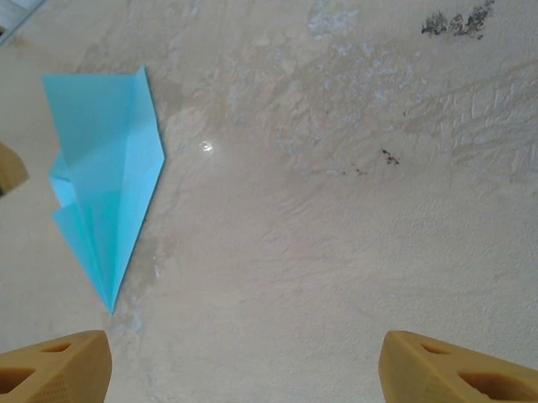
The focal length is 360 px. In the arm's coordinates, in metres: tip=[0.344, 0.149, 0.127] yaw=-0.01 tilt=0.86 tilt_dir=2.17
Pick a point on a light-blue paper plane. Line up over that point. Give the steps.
Light-blue paper plane: at (109, 162)
Where the gripper would land: (368, 319)
Error right in the image: about -0.209 m
Error up in the image: about 0.125 m
Image right, in the arm's axes = (cos(yaw), sin(yaw)) = (cos(-0.01), sin(-0.01)) = (1.000, -0.010)
Image up, in the arm's axes = (-sin(yaw), cos(yaw)) = (0.010, 1.000)
Move = error right * image right + error up * image up = -0.209 * (1.000, -0.010) + 0.125 * (0.010, 1.000) = (-0.208, 0.127) m
Goal = tip + move = (0.344, 0.149) + (-0.208, 0.127) = (0.136, 0.276) m
Length of the move = sqrt((-0.208)^2 + 0.127^2) = 0.244 m
Lined up before moving (within 0.02 m)? 0.244 >= 0.02, so no
